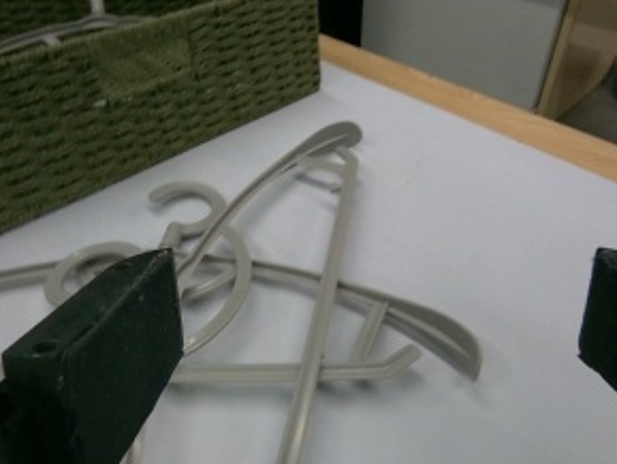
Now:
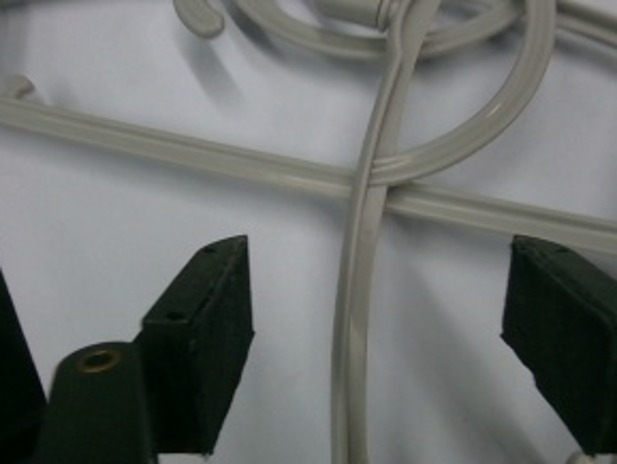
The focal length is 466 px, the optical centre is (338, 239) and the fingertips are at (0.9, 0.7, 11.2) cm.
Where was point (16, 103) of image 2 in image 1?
out of view
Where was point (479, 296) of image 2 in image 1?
[223, 423]
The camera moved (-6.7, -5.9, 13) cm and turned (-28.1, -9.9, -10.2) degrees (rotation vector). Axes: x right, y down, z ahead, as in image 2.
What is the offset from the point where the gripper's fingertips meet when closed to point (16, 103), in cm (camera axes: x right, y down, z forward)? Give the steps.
In image 1: out of view, so can't triangulate
Depth ≈ 17.0 cm
Right of the camera ≈ -11.9 cm
Down from the camera ≈ -5.0 cm
From the fingertips = (right, down, depth) - fingertips = (-11.9, -5.0, 17.0) - (0.9, 0.7, 11.2) = (-12.8, -5.7, 5.8) cm
Between the fingers? no
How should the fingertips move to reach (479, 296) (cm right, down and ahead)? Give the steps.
In image 1: (223, 423)
Lens distortion: small
With the camera's turn undone = (223, 423) rotated by (28.1, 9.9, 10.2) degrees = (302, 170)
Disparity in x = 302 - 479 = -177 px
Pixels from centre = 302 - 338 = -36 px
Depth = (focal length × move right - pixels from centre × move ahead) / disparity = (466 × (-6.7) - (-36) × 13) / (-177) = (-3122.2 - (-468)) / (-177) = -2654.2 / (-177) = 15.0 cm
Right of the camera = (x - centre x) × depth / focal length = (479 - 338) × 15.0 / 466 = 4.5 cm
Down from the camera = (y - centre y) × depth / focal length = (296 - 239) × 15.0 / 466 = 1.8 cm
From the fingertips = (right, down, depth) - fingertips = (4.5, 1.8, 15.0) - (0.9, 0.7, 11.2) = (3.6, 1.1, 3.8) cm
Between the fingers? no
